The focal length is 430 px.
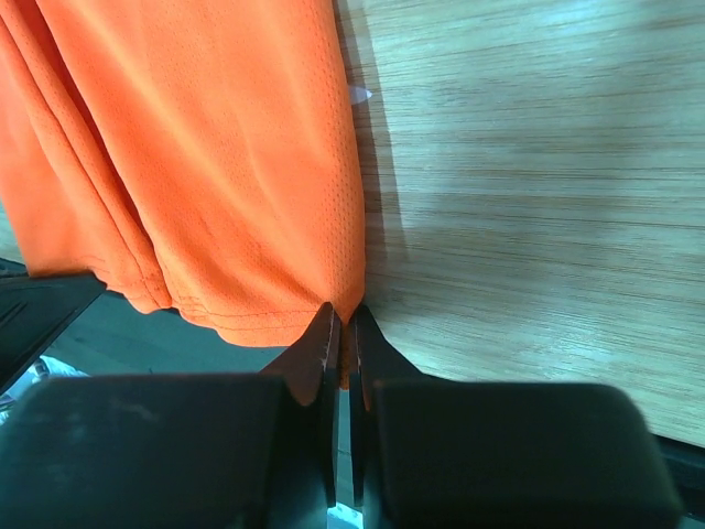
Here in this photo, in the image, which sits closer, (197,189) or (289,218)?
(289,218)

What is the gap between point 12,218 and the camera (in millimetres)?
232

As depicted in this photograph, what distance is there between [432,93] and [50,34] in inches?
5.70

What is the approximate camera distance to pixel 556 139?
9.1cm

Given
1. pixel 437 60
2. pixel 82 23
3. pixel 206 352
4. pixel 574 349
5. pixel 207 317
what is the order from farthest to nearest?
pixel 206 352 → pixel 207 317 → pixel 82 23 → pixel 574 349 → pixel 437 60

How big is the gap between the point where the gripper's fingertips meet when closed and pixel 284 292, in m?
0.023

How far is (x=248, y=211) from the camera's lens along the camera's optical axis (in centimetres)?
14.5

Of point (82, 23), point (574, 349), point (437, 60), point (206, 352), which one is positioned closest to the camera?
point (437, 60)

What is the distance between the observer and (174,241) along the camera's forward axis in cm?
16.5

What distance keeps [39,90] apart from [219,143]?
86mm

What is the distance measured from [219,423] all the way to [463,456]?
0.019m

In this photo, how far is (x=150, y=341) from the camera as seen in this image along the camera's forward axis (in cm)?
25.8

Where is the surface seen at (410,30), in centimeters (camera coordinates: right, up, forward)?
(1.2, 5.1, 9.4)

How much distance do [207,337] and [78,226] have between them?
0.280ft

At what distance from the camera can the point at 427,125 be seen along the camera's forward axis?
104 millimetres

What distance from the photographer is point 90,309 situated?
0.935ft

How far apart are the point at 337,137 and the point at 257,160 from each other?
0.102 ft

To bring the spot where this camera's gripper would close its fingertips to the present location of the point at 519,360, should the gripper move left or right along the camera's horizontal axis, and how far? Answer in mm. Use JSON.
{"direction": "right", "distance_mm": 52}

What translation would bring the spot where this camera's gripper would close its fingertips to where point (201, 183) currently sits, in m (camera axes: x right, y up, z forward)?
(-0.051, 0.046, 0.002)

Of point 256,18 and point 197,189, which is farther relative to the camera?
point 197,189

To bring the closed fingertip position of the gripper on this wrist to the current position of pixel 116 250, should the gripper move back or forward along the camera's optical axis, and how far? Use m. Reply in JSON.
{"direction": "forward", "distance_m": 0.038}

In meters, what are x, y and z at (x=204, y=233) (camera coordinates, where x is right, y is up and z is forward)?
(-0.056, 0.012, 0.161)

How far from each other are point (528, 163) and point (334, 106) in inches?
1.93

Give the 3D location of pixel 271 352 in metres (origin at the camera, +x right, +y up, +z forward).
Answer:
(-0.037, -0.039, 0.192)

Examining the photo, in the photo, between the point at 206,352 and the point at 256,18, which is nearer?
the point at 256,18

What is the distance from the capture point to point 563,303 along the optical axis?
0.361 ft

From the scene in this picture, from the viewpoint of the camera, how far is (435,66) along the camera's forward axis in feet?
0.314
